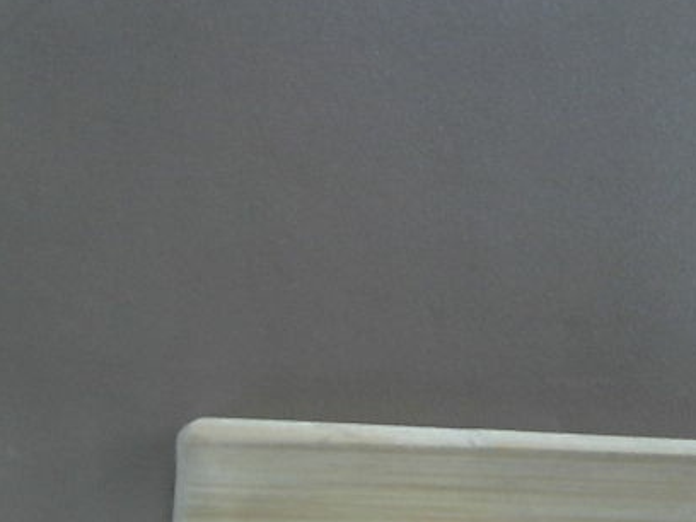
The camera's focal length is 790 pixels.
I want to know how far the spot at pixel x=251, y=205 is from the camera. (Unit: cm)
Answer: 19.7
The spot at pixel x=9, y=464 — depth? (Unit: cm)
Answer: 19.2
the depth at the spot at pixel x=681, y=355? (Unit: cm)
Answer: 19.3
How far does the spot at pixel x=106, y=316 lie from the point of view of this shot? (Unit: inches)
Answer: 7.7
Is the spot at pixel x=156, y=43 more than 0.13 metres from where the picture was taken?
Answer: Yes.
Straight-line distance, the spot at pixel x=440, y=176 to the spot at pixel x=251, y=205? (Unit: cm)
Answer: 4.8
